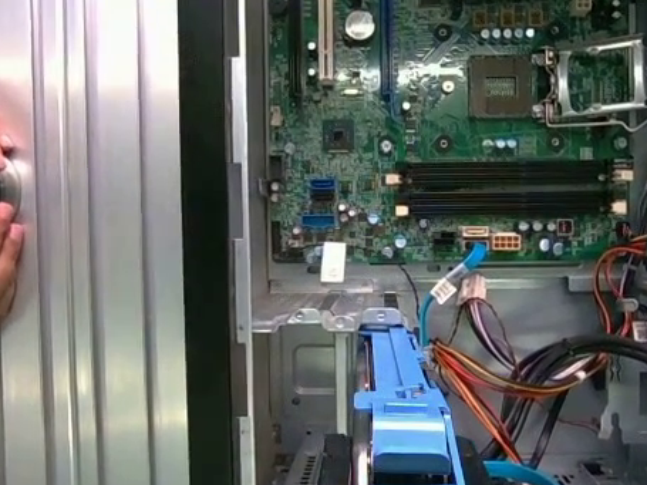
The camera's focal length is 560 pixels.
Q: Camera-to-point at 216,47 range? I need it in centimeters.
A: 23.2cm
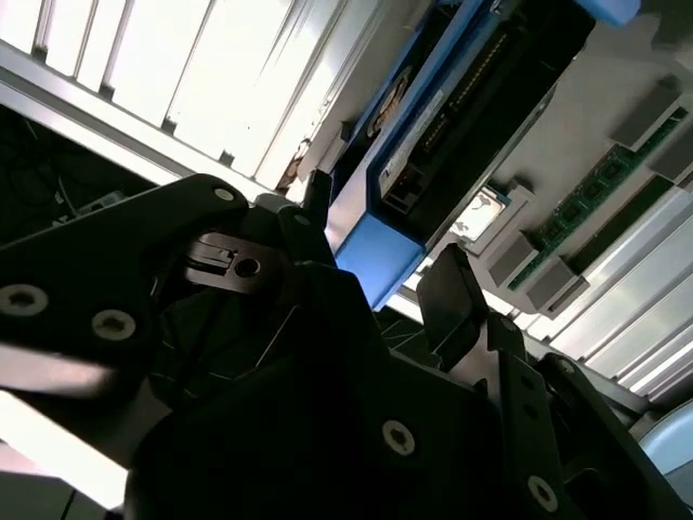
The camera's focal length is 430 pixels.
Q: Camera-to-point at 505,460 range? I need it in centimeters.
A: 7.1cm
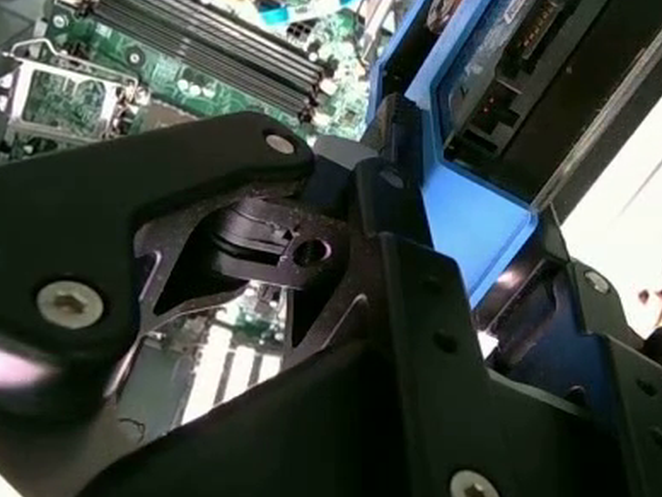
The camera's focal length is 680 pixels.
Q: Camera-to-point at 220,251 range? I need it in centimeters.
A: 10.7cm
